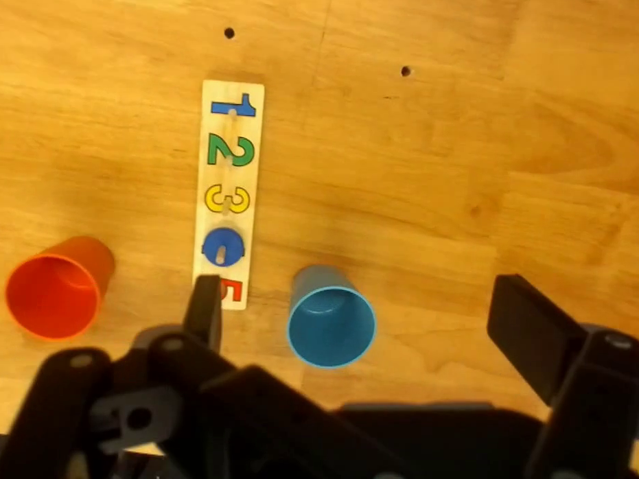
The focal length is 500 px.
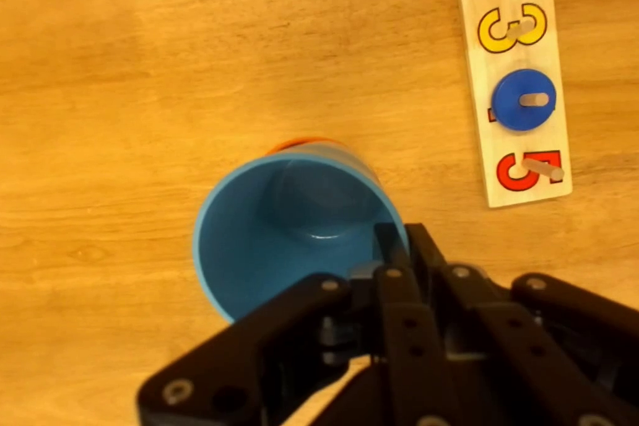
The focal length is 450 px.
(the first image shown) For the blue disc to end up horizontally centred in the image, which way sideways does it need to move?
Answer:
right
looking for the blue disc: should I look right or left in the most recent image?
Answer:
right
